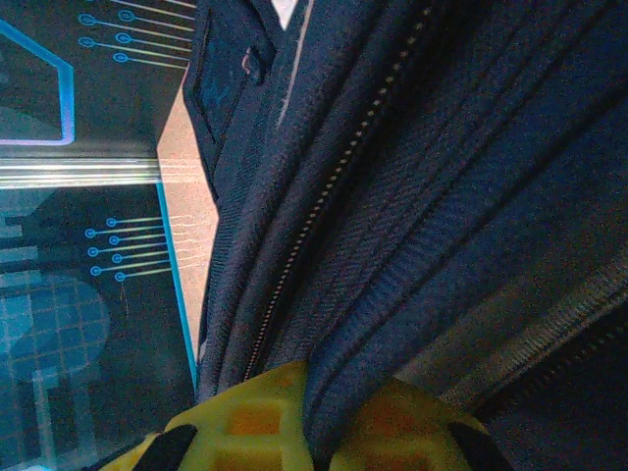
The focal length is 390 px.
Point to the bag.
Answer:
(412,236)

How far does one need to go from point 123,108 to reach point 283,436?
26.28 inches

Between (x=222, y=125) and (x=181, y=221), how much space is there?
392 mm

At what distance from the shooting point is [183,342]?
2.533 ft

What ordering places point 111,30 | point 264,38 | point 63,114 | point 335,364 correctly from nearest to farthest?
point 335,364, point 264,38, point 111,30, point 63,114

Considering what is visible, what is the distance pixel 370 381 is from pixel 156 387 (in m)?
0.780

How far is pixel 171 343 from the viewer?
0.760m

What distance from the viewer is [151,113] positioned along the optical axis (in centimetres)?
63.8

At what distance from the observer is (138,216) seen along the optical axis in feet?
2.585

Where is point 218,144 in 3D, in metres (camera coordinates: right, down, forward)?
(-0.079, -0.077, 0.313)

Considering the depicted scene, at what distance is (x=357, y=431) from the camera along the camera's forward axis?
6.3cm

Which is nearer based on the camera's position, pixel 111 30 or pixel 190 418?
pixel 190 418

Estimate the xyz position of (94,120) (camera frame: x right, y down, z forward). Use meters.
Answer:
(-0.360, -0.195, 0.621)

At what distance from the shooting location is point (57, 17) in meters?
0.422

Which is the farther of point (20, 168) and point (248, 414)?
point (20, 168)

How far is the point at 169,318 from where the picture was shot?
77.1 cm

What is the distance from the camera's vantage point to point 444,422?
0.063 meters

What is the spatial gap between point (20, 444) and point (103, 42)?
2.050ft
